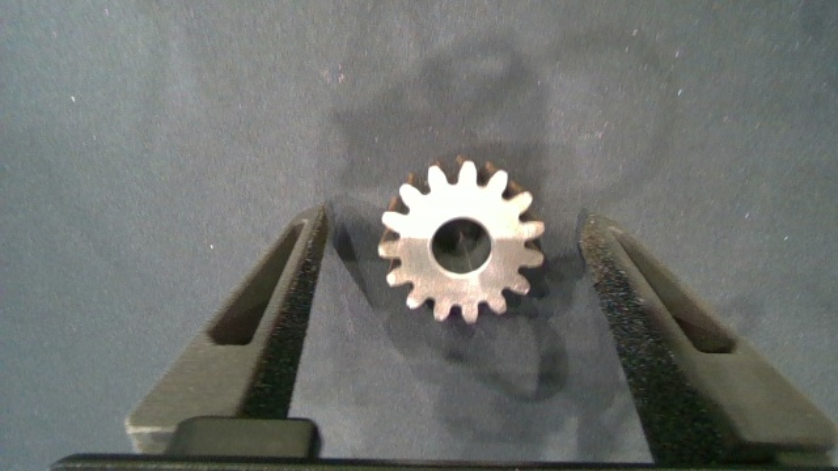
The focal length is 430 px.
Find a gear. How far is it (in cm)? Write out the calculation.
Position in the image: (461, 249)
Edges: (385, 233), (535, 246)
Apparent span = √((535 - 385)² + (246 - 233)²) = 151 px
Physical span ≈ 4.1 cm
Depth = focal length · physical span / apparent span = 430 · 4.1 / 151 = 11.7 cm
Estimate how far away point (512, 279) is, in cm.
11.2
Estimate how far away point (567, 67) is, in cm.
12.2
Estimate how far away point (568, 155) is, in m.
0.128
